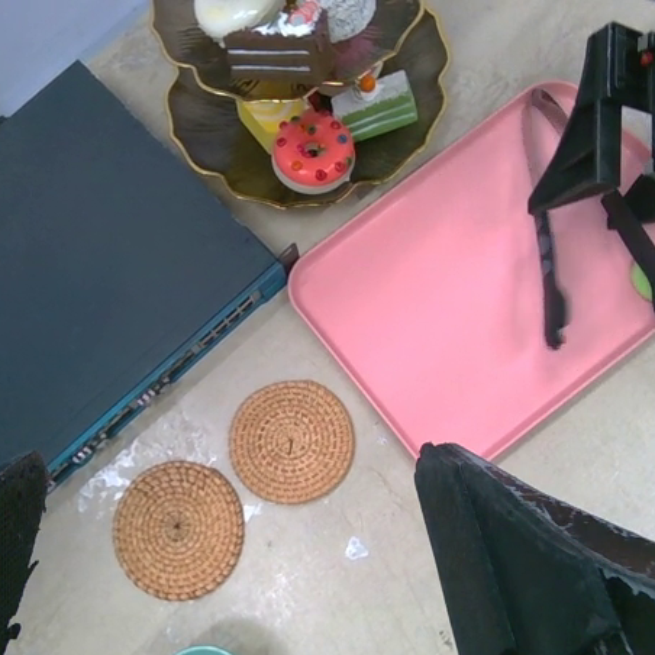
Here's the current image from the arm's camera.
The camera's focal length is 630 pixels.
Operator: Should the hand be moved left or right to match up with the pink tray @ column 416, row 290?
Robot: right
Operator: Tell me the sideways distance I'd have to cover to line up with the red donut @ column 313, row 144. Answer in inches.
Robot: 1.6 in right
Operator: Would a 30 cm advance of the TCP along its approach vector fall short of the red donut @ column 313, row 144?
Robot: yes
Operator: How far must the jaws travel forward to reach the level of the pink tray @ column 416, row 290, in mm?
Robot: approximately 301 mm
